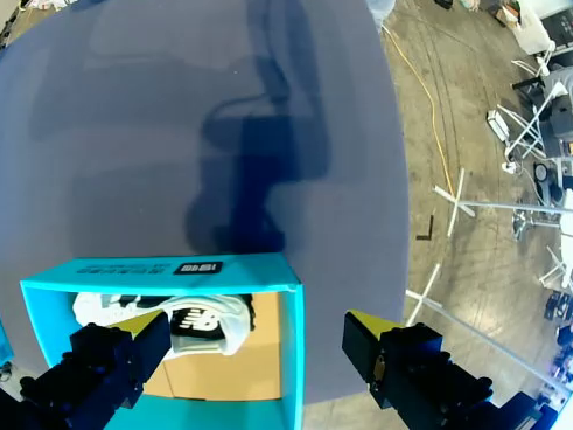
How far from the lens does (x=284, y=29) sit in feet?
1.14

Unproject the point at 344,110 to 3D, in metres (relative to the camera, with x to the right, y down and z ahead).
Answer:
(0.099, -0.169, 0.371)

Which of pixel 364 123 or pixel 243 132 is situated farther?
pixel 364 123

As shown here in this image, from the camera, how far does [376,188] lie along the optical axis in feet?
1.27

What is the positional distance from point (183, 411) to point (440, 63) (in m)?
2.17

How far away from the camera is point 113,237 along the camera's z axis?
32.2 centimetres

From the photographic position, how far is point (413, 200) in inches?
49.96

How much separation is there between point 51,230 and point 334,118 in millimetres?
539

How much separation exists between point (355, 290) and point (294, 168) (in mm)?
222

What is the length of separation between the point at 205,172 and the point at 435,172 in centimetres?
141.5

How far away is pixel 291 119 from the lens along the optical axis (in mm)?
358

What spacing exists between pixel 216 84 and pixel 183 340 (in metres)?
0.38

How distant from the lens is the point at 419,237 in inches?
50.89

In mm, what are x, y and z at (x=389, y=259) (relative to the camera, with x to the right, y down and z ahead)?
(180, 76, 398)

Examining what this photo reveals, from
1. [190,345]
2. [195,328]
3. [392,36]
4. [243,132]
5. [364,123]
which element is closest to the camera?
[190,345]

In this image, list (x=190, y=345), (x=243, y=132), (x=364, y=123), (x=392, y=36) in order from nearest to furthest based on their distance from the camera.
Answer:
(x=190, y=345)
(x=243, y=132)
(x=364, y=123)
(x=392, y=36)

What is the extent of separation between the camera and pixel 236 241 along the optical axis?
0.35 meters

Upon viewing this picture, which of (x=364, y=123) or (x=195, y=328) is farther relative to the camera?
(x=364, y=123)

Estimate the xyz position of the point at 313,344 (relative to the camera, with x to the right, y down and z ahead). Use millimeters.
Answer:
(52, 222, 386)

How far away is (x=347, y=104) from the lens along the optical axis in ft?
1.22

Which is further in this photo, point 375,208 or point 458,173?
point 458,173

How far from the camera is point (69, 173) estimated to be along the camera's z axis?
300 mm

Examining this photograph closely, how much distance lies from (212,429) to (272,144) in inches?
18.92
